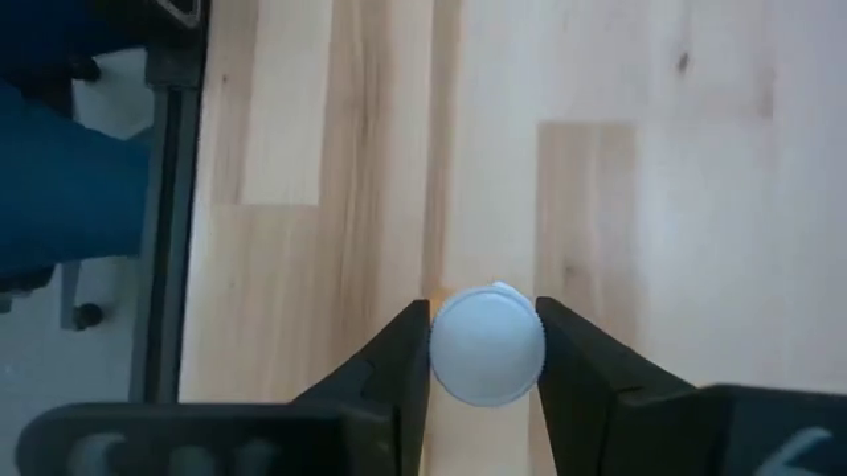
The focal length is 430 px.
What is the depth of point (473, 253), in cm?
17.0
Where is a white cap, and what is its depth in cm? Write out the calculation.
Position in the image: (486, 337)
Edges: (487, 286), (487, 405)
Size in pixels = 405 - 286 = 119 px
True size ≈ 2.7 cm
Distance = focal length · true size / size in pixels = 430 · 2.7 / 119 = 9.8 cm
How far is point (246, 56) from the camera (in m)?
0.183
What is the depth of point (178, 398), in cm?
17.7
